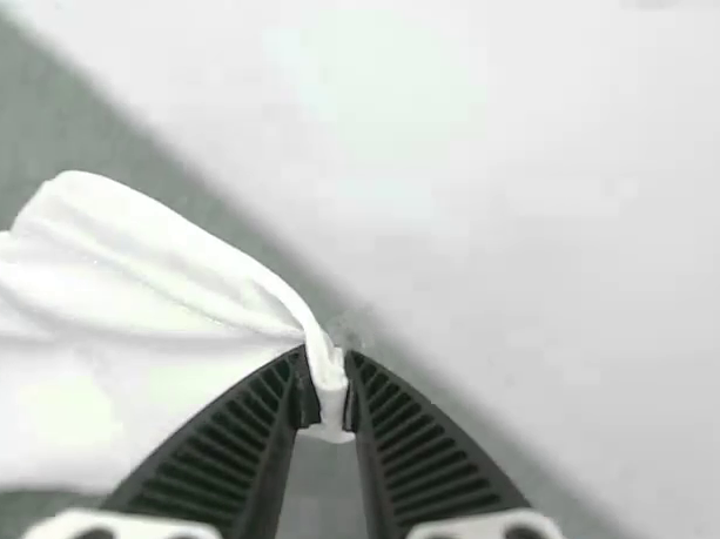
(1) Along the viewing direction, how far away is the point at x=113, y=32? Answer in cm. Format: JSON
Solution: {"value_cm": 50.4}
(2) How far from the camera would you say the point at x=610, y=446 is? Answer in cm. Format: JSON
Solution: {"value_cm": 49.4}
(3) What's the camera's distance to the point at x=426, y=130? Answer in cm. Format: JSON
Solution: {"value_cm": 42.7}
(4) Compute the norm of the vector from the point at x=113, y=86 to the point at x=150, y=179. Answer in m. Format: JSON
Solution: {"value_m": 0.101}
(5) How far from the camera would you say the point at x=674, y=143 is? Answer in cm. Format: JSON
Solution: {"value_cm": 36.0}
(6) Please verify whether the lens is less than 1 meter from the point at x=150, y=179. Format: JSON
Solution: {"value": true}
